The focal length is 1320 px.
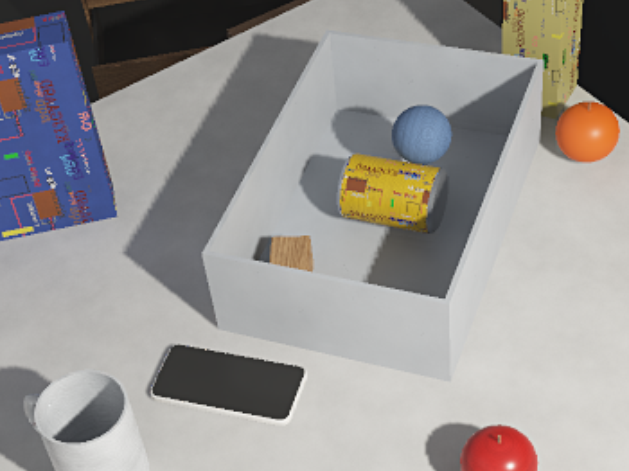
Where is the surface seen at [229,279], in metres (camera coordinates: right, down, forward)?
(-0.088, 0.045, 1.358)

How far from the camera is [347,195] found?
1.47 metres

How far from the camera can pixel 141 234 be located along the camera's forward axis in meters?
1.54

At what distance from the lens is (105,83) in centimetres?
245.3

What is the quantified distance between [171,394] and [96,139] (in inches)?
12.56

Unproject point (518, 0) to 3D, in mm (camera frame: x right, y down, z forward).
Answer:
(231, -266, 1521)

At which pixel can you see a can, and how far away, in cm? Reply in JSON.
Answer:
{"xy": [392, 193], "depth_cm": 145.6}

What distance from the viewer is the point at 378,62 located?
1.58 meters

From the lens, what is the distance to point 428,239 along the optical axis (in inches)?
58.65

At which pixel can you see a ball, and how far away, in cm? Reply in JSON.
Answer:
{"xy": [421, 133], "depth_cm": 145.9}

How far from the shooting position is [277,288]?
4.397 feet

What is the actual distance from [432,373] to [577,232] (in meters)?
0.26

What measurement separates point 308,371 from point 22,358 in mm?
316

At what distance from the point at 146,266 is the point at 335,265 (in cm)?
21.8

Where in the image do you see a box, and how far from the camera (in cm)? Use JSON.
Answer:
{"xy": [4, 130], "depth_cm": 144.5}

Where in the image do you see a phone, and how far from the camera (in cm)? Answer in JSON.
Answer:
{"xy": [229, 383], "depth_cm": 136.4}

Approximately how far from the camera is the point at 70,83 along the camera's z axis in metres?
1.42

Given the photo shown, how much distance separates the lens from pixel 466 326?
4.503 feet
